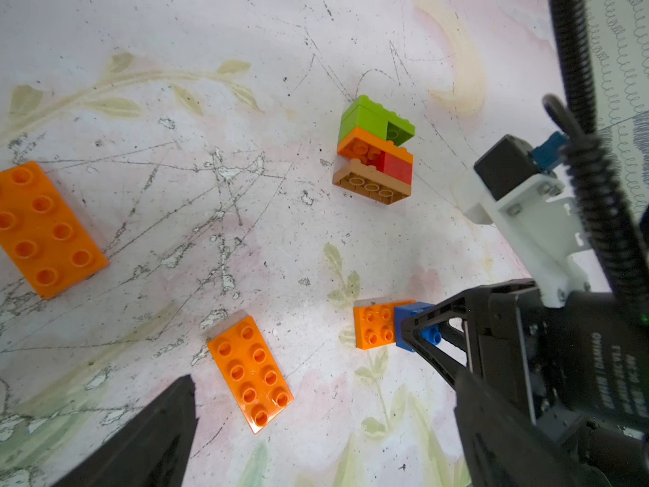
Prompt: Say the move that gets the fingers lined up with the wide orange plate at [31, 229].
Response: Left: 15.6 cm, up: 2.6 cm

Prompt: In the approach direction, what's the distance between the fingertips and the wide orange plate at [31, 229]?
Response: 6.8 cm

